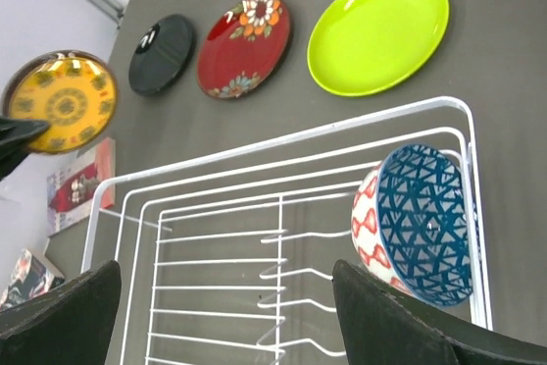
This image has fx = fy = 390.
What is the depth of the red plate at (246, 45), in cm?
52.2
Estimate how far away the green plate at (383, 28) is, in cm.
44.1
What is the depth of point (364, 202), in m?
0.26
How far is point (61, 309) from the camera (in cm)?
9.6
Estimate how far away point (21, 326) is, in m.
0.08
